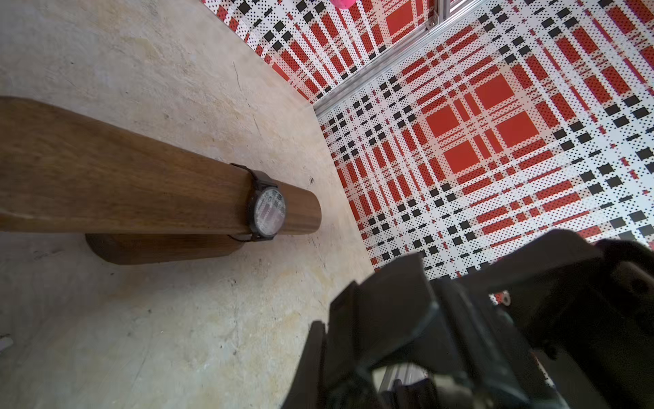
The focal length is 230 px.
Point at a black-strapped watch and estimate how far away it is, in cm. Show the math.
Pixel: (266, 203)
Edge pixels: (258, 170), (259, 240)
Span in pixels = √((259 − 258)² + (240 − 170)²) = 70 px
Actual span ≈ 5.6 cm
Distance from the camera = focal length × actual span ÷ span in pixels = 230 × 5.6 ÷ 70 = 18.4 cm
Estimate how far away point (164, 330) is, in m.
0.172
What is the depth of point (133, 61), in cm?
24.2
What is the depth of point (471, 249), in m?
0.634
